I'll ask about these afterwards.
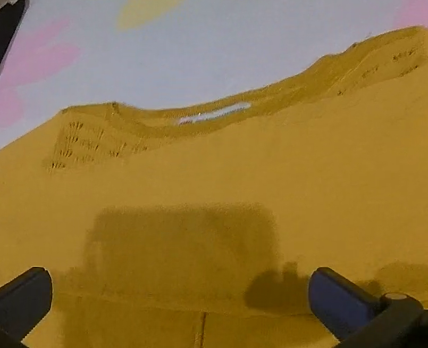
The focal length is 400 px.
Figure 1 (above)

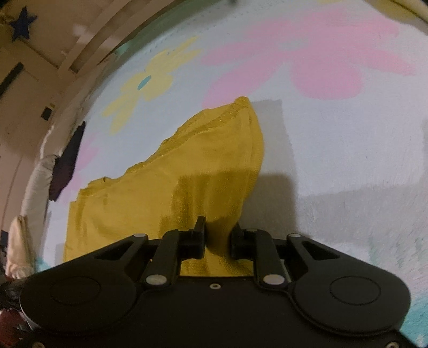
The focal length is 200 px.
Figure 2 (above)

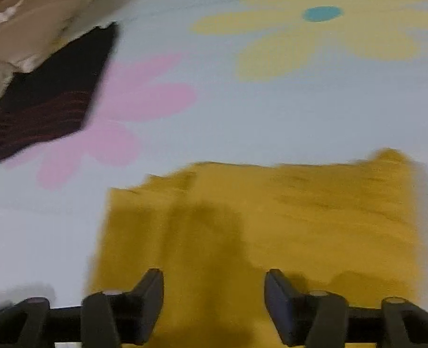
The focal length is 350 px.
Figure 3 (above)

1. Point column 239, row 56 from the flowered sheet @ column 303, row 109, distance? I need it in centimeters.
Just about 12.1 cm.
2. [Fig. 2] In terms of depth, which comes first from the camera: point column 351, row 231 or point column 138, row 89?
It's point column 351, row 231.
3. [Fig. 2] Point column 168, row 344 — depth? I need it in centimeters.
3.2 cm from the camera.
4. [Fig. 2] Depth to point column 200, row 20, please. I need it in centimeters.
41.8 cm or so.
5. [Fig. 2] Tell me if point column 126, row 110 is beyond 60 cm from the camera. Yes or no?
No
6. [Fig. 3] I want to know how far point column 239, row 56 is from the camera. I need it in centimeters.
About 38.1 cm.
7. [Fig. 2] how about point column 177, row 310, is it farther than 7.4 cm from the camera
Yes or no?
No
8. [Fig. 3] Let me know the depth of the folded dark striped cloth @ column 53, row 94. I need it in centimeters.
Maybe 44.2 cm.
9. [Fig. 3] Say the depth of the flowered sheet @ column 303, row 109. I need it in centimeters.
Maybe 30.2 cm.
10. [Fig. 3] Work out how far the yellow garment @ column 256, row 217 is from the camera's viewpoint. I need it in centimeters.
Depth: 24.8 cm.
